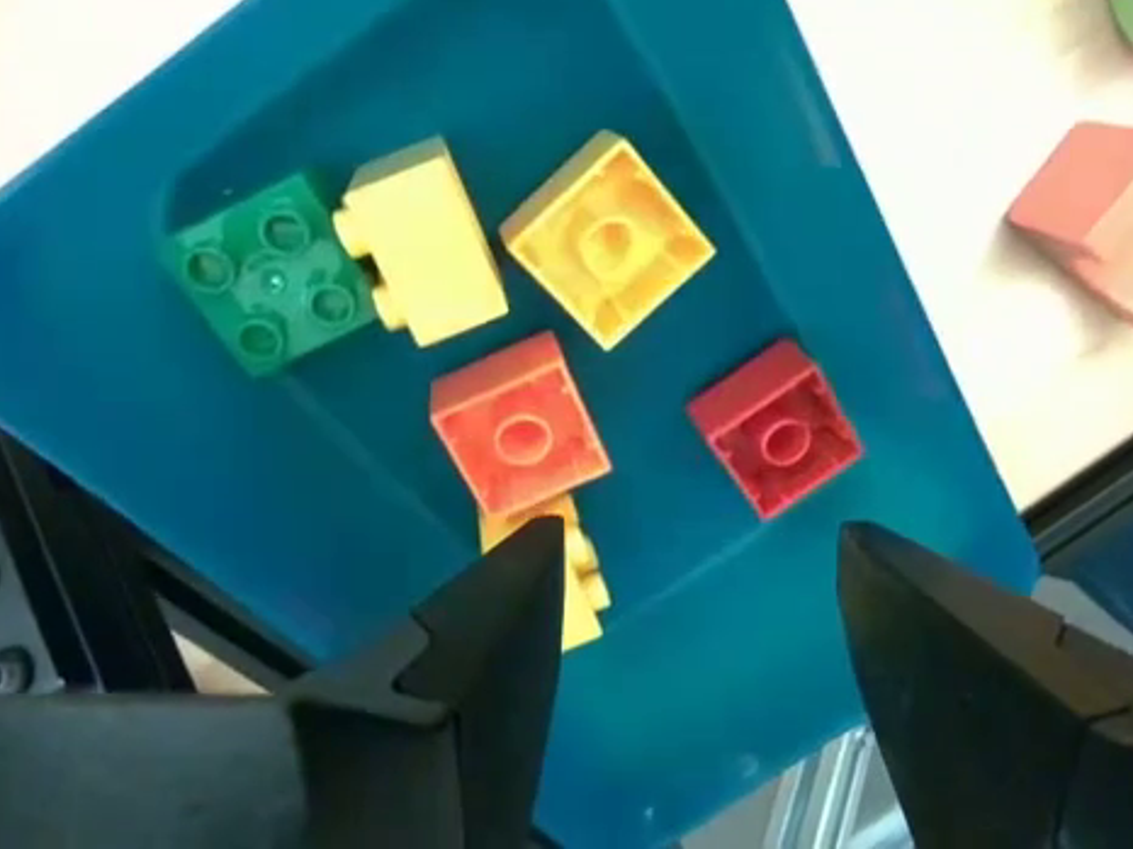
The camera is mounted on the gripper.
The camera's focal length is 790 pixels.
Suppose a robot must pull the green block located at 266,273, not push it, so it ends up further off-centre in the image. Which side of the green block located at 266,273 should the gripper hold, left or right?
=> Left.
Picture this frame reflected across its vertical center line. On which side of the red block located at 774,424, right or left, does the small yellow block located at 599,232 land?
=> Right.
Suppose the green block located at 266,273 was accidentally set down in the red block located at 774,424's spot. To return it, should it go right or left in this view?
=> Left.
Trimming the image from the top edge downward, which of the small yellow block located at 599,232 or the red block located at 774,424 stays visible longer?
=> The red block.
